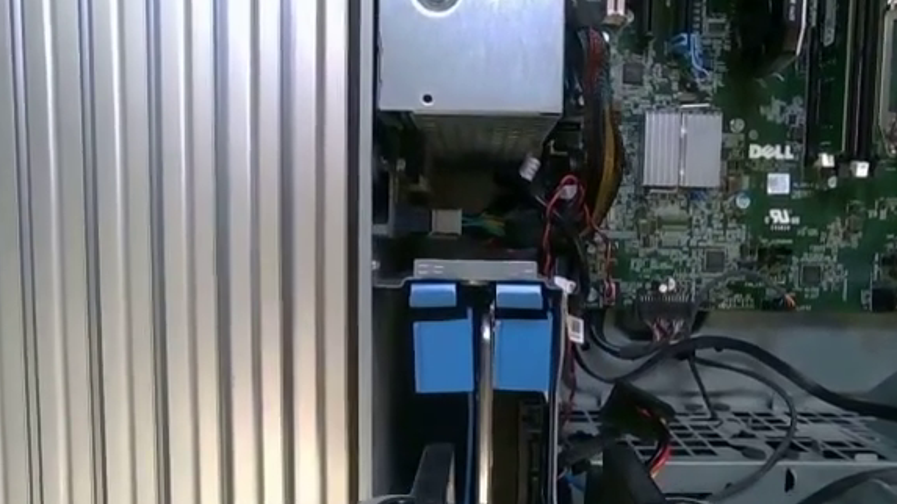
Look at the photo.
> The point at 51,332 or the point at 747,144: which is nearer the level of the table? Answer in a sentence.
The one that's lower is the point at 51,332.
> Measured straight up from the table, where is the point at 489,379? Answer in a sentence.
The point at 489,379 is 15.3 cm above the table.
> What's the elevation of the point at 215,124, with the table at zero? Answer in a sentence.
The point at 215,124 is 0.0 cm above the table.
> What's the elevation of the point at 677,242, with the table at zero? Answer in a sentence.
The point at 677,242 is 2.4 cm above the table.
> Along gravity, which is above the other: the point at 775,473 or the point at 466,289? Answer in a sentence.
The one that's higher is the point at 466,289.
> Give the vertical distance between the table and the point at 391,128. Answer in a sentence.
Relative to the table, the height of the point at 391,128 is 13.8 cm.
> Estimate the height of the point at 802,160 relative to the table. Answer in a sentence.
Relative to the table, the height of the point at 802,160 is 2.3 cm.
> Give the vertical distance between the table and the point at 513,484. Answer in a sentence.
Measured up from the table, the point at 513,484 is at 15.3 cm.
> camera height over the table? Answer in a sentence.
The camera is 37.9 cm above the table.
